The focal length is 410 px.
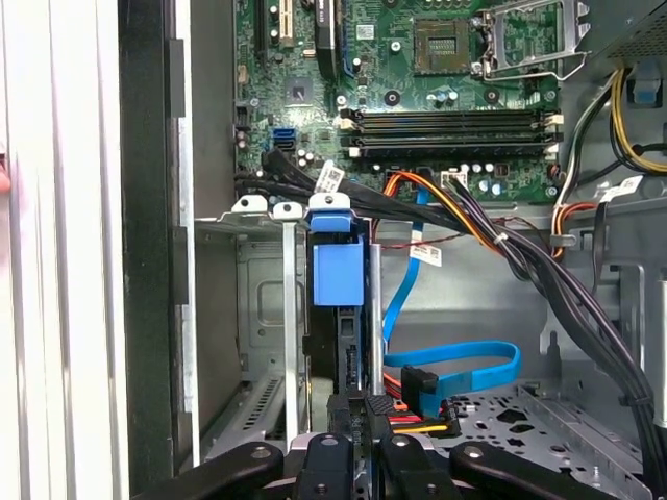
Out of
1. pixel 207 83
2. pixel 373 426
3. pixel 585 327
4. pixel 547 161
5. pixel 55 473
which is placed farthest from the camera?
pixel 55 473

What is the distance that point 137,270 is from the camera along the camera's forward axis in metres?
0.16

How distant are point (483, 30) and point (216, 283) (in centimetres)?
26.9

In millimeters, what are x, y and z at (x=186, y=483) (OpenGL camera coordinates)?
(-33, -51, -91)

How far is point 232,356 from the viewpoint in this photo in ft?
0.99

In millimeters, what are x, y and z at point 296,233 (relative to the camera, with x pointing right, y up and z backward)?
(-15, 10, -182)

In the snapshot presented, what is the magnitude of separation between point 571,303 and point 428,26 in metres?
0.23

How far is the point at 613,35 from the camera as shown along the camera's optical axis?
0.26 m

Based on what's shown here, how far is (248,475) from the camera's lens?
0.10 meters

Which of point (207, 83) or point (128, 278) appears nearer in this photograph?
point (128, 278)

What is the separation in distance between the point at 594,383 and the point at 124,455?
28.5 cm

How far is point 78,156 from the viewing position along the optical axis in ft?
1.12

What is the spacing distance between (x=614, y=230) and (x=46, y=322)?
431 millimetres

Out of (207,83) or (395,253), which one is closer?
(207,83)

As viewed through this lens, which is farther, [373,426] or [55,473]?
[55,473]

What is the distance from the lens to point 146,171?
162mm

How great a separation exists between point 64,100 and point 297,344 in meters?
0.31

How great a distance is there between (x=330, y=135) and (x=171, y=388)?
218mm

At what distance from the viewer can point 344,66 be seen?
30.2 centimetres

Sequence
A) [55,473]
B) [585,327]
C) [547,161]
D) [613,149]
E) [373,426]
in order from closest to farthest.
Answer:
[373,426], [585,327], [613,149], [547,161], [55,473]

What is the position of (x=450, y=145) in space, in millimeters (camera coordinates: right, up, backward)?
(83, 77, -288)

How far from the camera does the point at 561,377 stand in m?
0.33

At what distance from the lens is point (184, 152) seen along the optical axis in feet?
0.55
